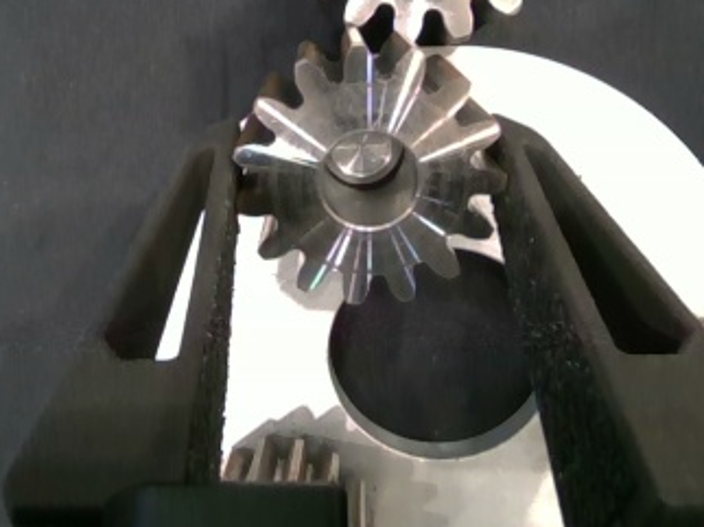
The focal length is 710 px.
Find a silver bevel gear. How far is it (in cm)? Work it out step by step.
Location: (370, 171)
Endpoints: (302, 252), (454, 71)
Apparent span = sqrt((454 - 302)**2 + (252 - 71)**2) = 236 px
Real span ~ 3.7 cm
Depth = focal length * real span / apparent span = 710 * 3.7 / 236 = 11.1 cm
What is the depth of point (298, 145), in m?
0.106
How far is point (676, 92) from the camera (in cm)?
15.1
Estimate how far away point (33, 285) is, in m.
0.173
